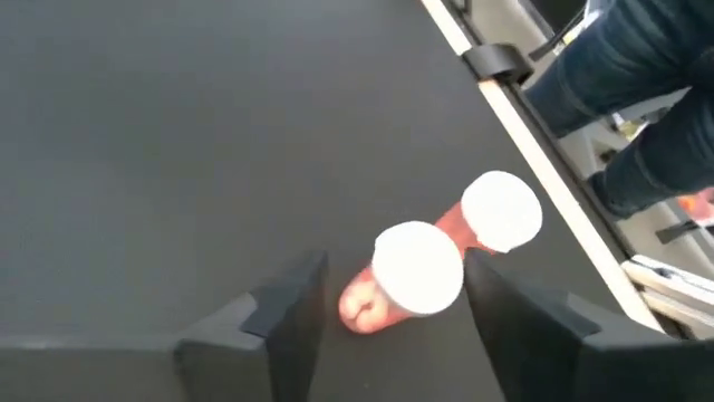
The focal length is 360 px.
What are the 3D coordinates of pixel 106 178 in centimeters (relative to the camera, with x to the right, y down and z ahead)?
(-10.2, -1.1, 14.4)

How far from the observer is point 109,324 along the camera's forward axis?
122mm

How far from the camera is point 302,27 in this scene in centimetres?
22.1

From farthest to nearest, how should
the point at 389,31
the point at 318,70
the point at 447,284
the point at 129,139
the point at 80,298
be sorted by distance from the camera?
the point at 389,31 → the point at 318,70 → the point at 129,139 → the point at 80,298 → the point at 447,284

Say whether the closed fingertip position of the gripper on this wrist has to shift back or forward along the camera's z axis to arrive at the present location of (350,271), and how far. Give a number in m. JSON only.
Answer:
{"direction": "forward", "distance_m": 0.047}

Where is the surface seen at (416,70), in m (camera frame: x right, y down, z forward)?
(0.037, -0.086, 0.234)

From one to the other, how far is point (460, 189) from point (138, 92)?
16.6 cm

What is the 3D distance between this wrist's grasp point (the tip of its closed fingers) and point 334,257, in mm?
52

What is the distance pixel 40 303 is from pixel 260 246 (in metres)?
0.074

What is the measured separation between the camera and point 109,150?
0.492 ft

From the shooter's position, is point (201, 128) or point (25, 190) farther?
point (201, 128)

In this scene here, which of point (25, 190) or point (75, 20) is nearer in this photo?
point (25, 190)

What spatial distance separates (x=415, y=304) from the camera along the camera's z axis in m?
0.095

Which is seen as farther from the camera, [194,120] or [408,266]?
[194,120]

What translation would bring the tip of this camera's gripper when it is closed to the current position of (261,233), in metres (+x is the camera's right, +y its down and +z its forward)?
(-0.052, -0.007, 0.043)

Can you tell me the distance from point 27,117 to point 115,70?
0.041 metres

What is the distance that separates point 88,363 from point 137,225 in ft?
0.392

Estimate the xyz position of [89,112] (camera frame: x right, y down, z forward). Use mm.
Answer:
(-117, -40, 155)

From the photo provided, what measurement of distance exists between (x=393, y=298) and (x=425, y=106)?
0.503 feet

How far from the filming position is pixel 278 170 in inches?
6.67

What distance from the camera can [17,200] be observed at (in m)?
0.131

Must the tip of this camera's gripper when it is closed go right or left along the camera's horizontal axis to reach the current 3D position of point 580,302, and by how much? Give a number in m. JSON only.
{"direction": "right", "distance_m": 0.033}

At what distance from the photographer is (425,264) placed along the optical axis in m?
0.102

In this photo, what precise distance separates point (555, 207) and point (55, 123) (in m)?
0.253

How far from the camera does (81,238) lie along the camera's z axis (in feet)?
0.430

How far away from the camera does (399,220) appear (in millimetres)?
176

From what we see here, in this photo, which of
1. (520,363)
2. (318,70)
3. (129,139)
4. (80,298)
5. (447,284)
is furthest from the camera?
(318,70)
